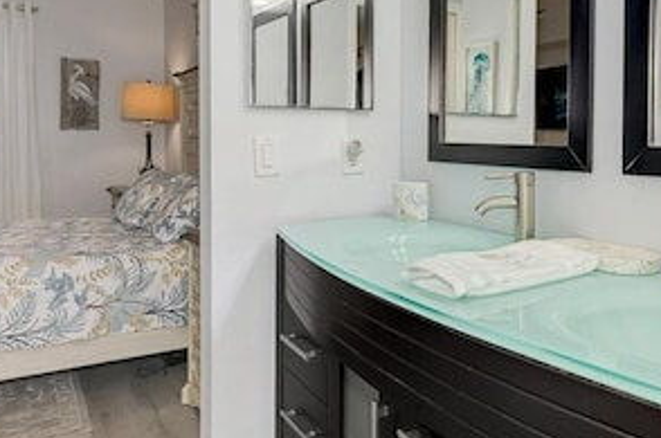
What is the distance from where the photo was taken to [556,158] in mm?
1341

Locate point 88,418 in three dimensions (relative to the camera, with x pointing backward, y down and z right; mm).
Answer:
(-2711, 809, -982)

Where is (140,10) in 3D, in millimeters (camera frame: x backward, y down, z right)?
(-4963, -1806, -1579)

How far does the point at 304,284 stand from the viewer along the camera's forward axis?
151cm

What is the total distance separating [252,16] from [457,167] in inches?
29.6

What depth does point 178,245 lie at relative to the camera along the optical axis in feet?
9.53

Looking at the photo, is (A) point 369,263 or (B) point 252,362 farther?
(B) point 252,362

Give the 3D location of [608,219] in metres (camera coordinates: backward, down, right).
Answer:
(-1.24, 0.00, 0.63)

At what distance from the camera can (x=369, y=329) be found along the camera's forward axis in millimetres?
1180

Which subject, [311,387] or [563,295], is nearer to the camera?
[563,295]

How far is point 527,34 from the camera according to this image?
1412mm

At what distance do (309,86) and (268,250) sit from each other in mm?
515

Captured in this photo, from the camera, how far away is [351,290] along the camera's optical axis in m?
1.24

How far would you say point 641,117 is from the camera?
112cm

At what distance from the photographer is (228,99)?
1691mm

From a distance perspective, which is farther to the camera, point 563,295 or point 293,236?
point 293,236

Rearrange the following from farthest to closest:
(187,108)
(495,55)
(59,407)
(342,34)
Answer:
(187,108)
(59,407)
(342,34)
(495,55)

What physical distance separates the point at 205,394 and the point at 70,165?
3.64 meters

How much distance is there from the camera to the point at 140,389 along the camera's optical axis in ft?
9.78

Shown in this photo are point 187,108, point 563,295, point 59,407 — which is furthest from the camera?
point 187,108

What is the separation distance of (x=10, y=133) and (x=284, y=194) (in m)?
3.63

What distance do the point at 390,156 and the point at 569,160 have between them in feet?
2.44

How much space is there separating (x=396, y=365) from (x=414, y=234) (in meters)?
0.57
